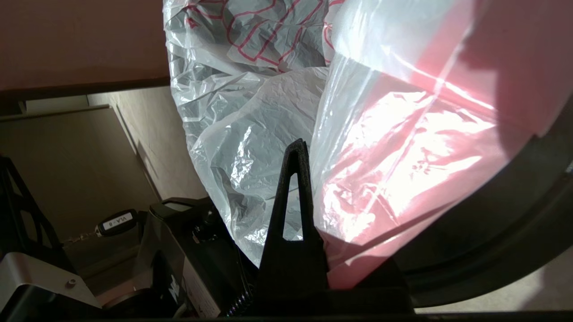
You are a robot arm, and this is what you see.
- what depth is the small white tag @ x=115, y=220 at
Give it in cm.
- 43.9 cm
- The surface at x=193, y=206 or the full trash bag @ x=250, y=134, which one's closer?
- the full trash bag @ x=250, y=134
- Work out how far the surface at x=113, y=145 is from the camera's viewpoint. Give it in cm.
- 117.1 cm
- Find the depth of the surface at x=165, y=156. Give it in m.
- 1.038 m
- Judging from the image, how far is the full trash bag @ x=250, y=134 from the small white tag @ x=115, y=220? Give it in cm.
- 34.8 cm
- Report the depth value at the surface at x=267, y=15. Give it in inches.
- 8.7 in
